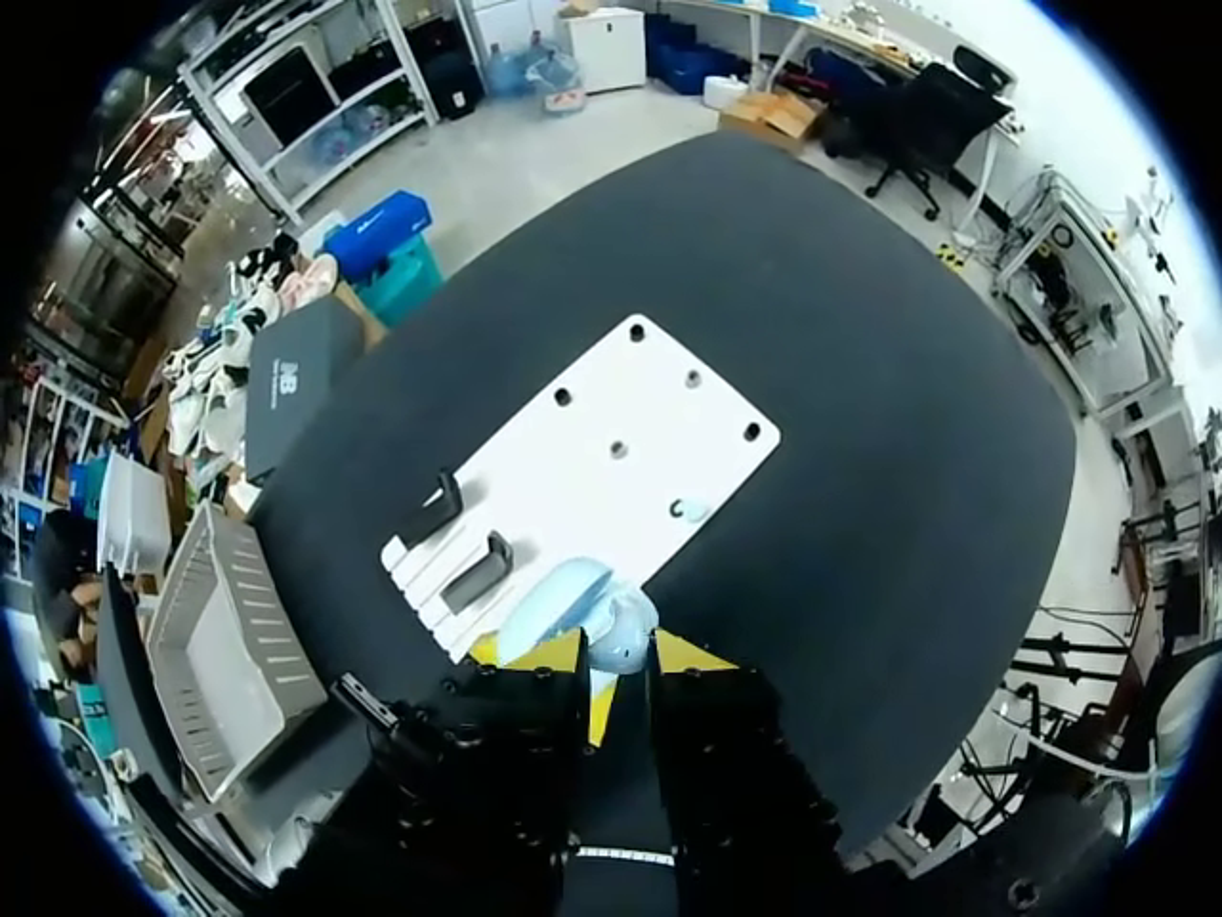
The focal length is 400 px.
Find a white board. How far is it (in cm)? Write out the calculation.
Position in the image: (638, 430)
Edge pixels: (502, 426), (648, 578)
Size in pixels = √((648 − 502)² + (578 − 426)²) = 211 px
True size ≈ 15.9 cm
Depth = focal length × true size ÷ size in pixels = 400 × 15.9 ÷ 211 = 30.1 cm
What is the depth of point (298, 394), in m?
0.495
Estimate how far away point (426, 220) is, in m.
0.979
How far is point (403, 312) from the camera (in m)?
1.000
